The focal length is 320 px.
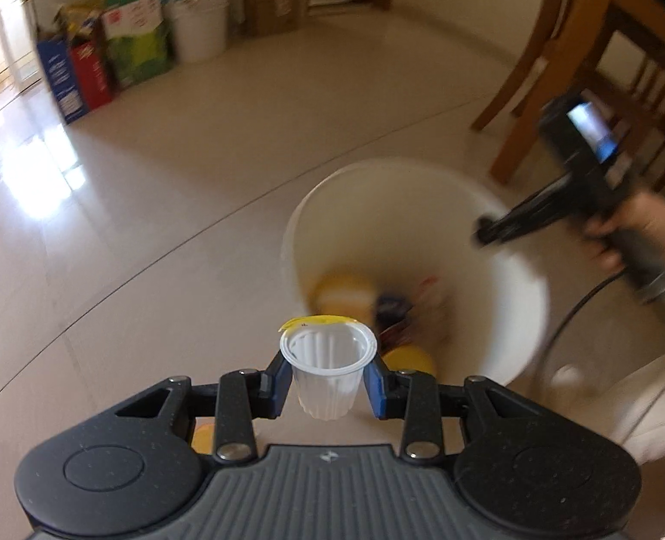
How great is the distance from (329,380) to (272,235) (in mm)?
488

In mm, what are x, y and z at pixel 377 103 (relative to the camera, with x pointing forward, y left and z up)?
(863, -136, 499)

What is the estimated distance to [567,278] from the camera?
1.989 ft

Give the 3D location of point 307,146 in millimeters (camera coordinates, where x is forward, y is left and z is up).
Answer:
(724, 59, 293)

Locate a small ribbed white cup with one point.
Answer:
(328, 371)

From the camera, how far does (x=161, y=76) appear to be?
0.922 m

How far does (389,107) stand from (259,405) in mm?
943

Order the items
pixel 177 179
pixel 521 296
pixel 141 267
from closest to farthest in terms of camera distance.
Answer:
pixel 521 296 < pixel 141 267 < pixel 177 179

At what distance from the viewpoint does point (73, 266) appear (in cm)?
51.6

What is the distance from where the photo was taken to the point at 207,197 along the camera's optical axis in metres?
0.624

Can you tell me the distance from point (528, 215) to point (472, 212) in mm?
91

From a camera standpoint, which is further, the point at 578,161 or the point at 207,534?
the point at 578,161

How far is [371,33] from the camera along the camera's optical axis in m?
1.244

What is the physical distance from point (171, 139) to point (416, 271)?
0.710m

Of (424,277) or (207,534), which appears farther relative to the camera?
(424,277)

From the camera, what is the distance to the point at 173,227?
580mm

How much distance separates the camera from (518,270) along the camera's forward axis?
28.9 cm

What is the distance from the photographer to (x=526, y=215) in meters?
0.217

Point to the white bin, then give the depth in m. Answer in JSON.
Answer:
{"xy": [518, 302], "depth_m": 0.279}
